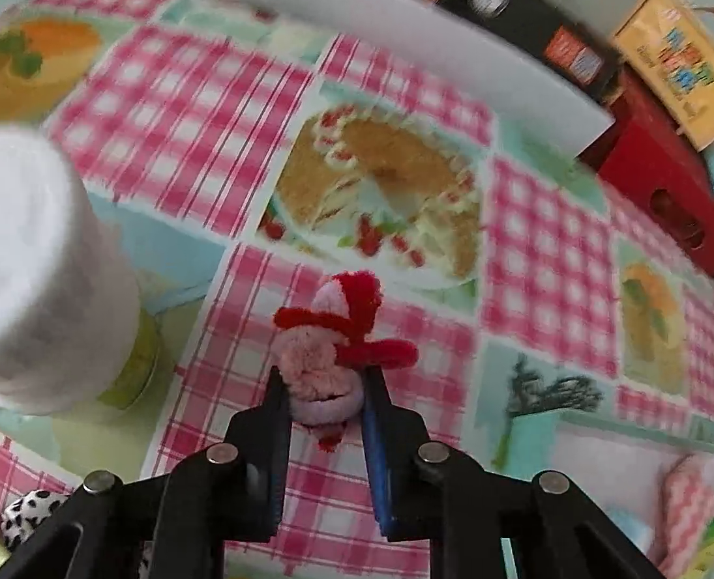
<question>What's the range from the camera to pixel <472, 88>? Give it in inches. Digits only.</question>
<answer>11.9</answer>
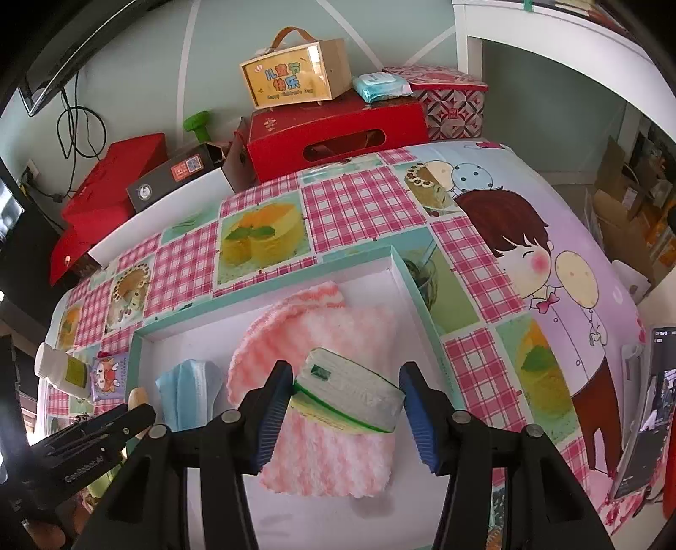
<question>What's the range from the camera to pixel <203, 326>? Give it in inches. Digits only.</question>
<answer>9.5</answer>
